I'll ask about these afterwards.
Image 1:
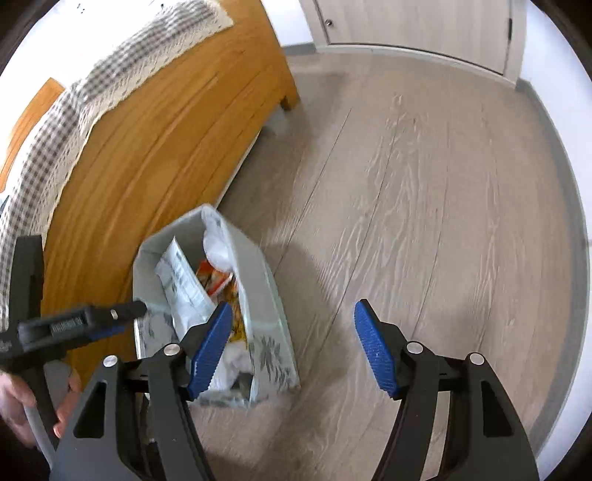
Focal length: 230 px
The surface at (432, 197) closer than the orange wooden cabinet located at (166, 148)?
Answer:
No
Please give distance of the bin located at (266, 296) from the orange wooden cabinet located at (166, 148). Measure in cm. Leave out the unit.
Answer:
30.5
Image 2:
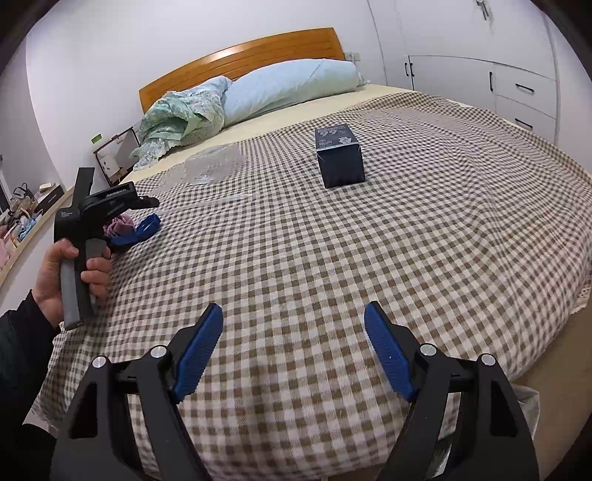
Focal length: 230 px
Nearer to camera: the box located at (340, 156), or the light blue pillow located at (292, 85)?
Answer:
box
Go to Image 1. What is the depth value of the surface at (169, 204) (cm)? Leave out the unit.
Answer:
37.9
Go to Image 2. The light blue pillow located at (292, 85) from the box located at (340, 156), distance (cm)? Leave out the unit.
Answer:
101.5
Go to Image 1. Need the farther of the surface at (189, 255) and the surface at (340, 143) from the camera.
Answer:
surface at (340, 143)
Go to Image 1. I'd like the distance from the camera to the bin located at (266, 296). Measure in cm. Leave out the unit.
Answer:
30.4
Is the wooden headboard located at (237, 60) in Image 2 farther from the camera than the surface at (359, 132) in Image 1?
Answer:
Yes
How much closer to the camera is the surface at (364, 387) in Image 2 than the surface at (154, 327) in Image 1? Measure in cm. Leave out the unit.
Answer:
19.3
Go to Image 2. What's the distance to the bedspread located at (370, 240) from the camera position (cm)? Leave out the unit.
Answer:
20.8
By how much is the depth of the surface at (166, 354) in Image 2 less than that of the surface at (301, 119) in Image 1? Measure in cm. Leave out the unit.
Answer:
54.5
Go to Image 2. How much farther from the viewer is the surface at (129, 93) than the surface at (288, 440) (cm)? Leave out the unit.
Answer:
111.3
